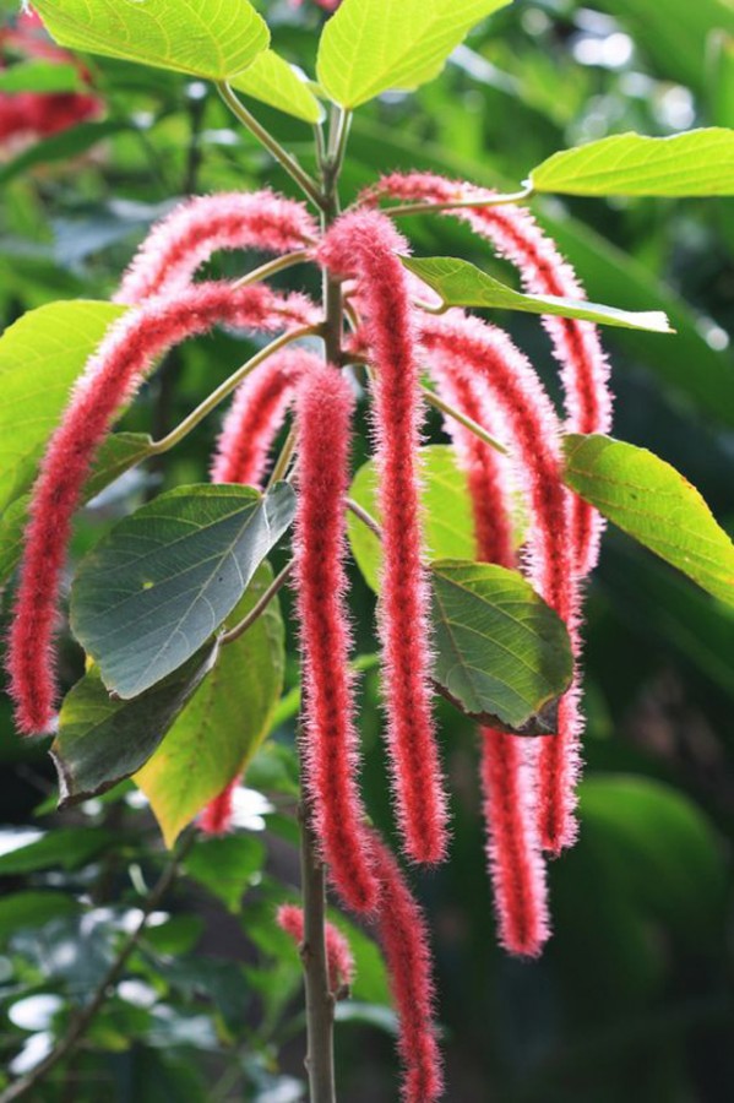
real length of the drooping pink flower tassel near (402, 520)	27.1 centimetres
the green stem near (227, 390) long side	10.3 centimetres
